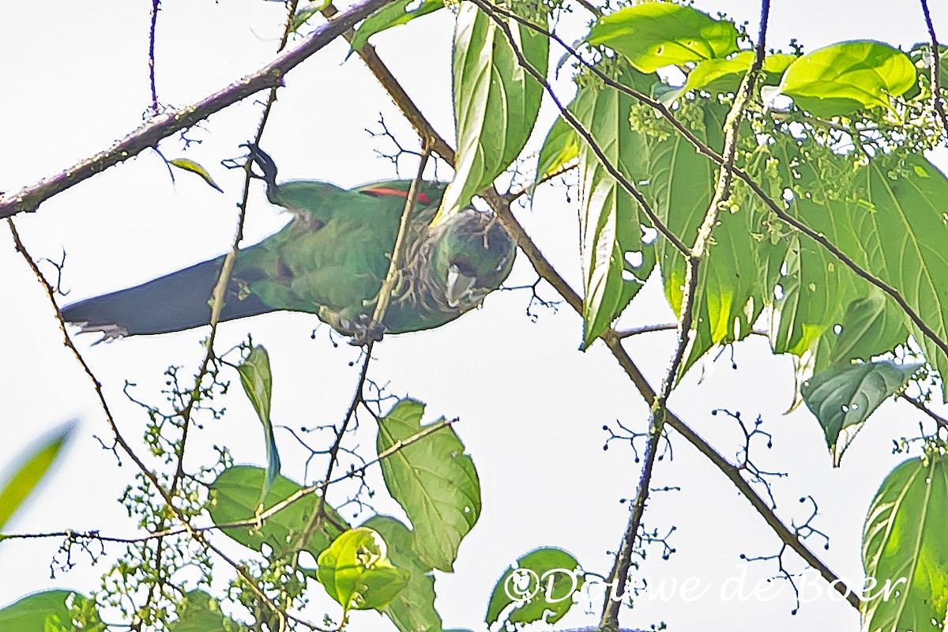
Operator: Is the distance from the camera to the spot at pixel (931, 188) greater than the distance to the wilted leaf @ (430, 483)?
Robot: No
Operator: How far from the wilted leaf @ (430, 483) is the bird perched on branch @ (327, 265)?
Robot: Approx. 149 mm
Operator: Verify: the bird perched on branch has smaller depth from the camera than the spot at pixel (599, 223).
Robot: No
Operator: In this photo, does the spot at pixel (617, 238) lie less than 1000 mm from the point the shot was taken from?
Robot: Yes
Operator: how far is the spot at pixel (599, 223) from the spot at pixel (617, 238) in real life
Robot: Approx. 10 mm
